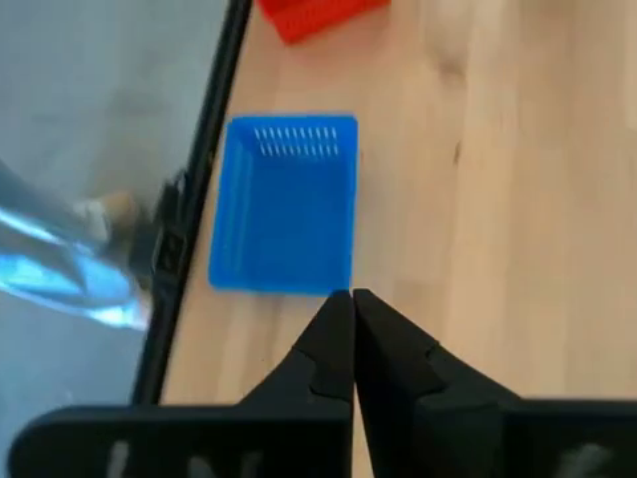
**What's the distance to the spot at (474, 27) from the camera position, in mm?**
448

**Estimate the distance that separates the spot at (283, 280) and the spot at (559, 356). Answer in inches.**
9.4

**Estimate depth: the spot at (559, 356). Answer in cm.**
35.4

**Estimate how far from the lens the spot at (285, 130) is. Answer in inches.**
15.4

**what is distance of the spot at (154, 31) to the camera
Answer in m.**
1.531

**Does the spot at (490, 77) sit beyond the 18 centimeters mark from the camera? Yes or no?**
yes

